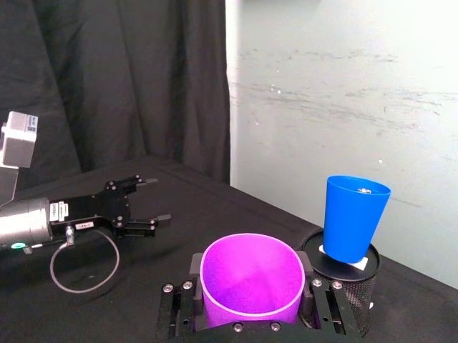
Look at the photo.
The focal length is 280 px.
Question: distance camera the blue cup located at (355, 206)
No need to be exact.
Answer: 27 centimeters

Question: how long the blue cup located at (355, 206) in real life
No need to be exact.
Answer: 9 centimeters

